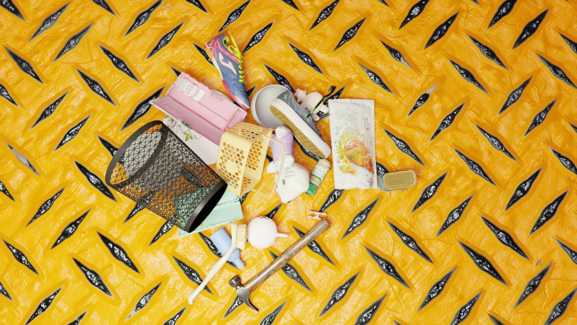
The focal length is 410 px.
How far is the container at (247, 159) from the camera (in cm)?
113.2
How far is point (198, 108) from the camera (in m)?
1.141
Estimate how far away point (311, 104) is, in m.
1.202
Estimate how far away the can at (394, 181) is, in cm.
120.4
